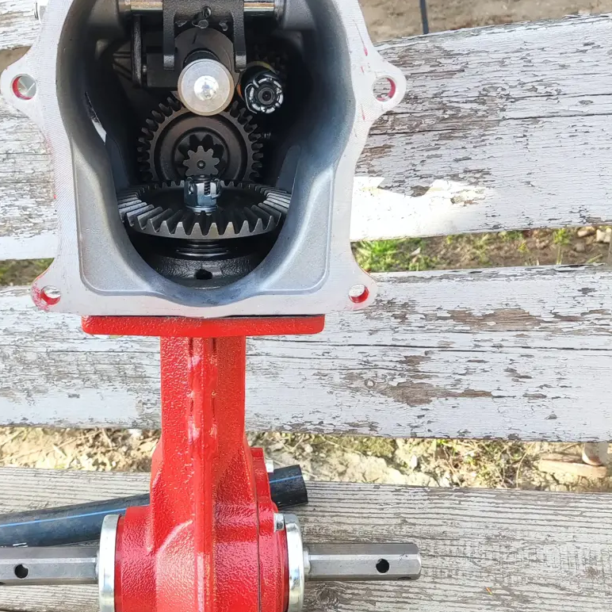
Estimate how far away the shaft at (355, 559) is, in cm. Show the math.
Endpoints: (306, 561), (421, 561)
Real size ~ 8.1 cm
Apparent size = 421 - 306 = 115 px
Focal length ~ 800 px
Distance = focal length * real size / apparent size = 800 * 8.1 / 115 = 56.3 cm
